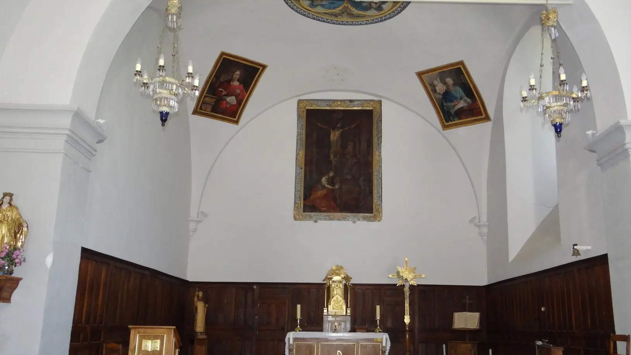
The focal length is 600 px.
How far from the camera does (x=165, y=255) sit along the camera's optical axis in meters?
11.3

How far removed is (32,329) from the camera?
6.10 metres

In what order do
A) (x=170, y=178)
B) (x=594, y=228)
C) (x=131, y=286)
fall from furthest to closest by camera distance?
(x=170, y=178), (x=131, y=286), (x=594, y=228)

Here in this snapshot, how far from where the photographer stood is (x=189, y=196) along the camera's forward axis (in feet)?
42.6

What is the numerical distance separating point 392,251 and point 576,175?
507 centimetres

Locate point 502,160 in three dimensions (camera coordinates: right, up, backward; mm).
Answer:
(3650, 326, -11504)

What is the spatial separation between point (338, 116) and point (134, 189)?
5.60 meters

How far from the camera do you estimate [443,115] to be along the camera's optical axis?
12818mm

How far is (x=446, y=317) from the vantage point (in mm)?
12503

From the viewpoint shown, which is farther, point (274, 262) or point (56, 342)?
point (274, 262)

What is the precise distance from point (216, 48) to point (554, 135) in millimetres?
6462

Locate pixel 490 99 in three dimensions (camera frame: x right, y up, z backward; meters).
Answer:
(3.49, 1.55, -11.78)

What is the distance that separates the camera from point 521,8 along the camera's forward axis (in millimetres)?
9418

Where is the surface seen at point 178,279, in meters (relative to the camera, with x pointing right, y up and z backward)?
(-2.75, -2.05, -12.04)

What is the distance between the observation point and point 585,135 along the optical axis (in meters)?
8.23

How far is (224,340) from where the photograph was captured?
12.5 metres

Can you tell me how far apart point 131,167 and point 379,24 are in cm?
513

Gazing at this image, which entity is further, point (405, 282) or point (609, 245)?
point (405, 282)

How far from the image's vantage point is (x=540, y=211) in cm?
1084

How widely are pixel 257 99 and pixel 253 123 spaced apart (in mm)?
688

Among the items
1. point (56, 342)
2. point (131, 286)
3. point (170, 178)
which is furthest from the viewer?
point (170, 178)

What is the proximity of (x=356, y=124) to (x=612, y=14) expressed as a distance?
738 centimetres

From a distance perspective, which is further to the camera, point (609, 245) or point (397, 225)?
point (397, 225)
